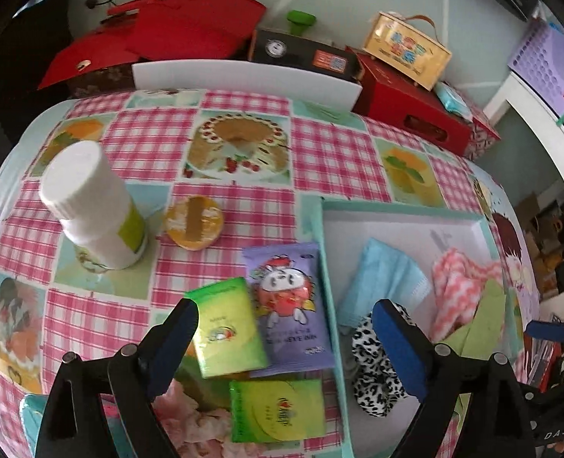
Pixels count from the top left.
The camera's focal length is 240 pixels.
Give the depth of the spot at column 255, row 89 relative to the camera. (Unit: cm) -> Maybe 34cm.
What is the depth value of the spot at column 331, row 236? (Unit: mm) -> Approximately 215mm.
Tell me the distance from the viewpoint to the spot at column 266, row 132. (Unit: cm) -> Roughly 27cm from the viewpoint.
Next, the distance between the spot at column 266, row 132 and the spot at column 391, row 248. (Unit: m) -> approx 0.19m
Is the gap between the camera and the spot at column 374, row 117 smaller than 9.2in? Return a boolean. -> false
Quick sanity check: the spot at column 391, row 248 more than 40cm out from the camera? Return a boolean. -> false
